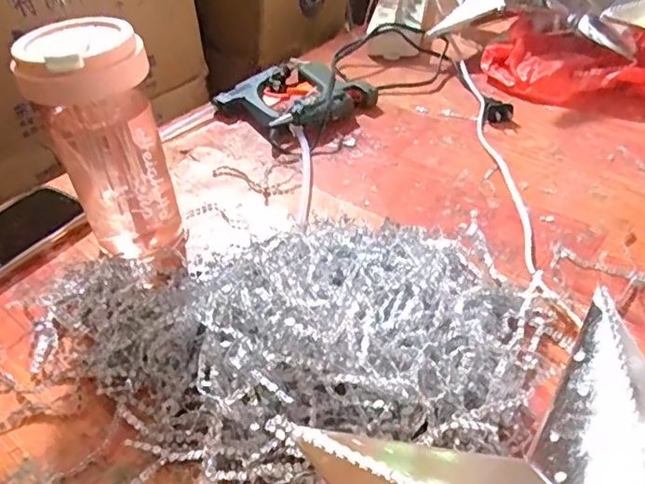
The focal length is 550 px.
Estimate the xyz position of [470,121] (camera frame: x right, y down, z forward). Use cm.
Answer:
(15.9, -13.0, 59.5)

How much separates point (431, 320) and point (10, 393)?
273 mm

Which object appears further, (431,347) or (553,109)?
(553,109)

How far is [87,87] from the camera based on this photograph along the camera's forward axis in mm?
346

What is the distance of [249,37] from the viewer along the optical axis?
174.7 centimetres

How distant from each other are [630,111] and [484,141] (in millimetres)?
168

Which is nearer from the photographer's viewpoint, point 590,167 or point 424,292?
point 424,292

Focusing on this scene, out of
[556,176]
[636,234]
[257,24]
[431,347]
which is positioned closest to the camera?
[431,347]

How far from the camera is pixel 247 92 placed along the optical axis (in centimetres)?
64.3

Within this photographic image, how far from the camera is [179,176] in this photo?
547 mm

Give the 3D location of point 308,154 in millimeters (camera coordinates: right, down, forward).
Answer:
(-14, -89, 558)

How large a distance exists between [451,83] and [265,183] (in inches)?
11.31

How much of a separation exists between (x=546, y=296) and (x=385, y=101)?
34.5 centimetres

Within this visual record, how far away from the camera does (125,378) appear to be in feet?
1.146

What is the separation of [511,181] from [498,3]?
0.317 meters

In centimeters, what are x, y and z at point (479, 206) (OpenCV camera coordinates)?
(13.7, -3.1, 48.2)

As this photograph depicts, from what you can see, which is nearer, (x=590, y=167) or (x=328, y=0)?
(x=590, y=167)

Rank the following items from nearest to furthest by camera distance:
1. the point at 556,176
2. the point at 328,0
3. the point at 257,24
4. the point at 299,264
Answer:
the point at 299,264
the point at 556,176
the point at 257,24
the point at 328,0

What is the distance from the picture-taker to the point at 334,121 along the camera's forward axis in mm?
593

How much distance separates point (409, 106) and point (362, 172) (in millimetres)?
147

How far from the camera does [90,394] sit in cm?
34.4

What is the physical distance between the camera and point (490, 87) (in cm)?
66.2

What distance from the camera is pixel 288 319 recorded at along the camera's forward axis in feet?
0.965
